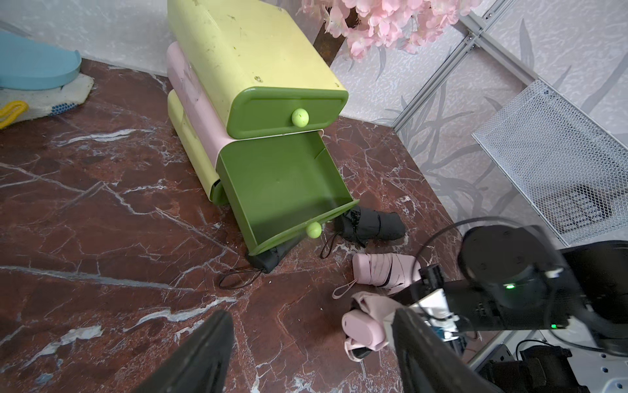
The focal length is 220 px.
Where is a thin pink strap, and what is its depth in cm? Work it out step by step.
Position in the image: (337, 296)
Opposite edges: (332, 297), (356, 279)
Size in the image = √((356 − 332)² + (297 − 279)²) = 30 px
True size ≈ 5.8 cm
Depth = focal length × true size / size in the image = 220 × 5.8 / 30 = 42.5 cm
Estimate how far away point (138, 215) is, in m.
0.322
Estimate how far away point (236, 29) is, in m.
0.272
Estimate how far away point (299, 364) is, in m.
0.315
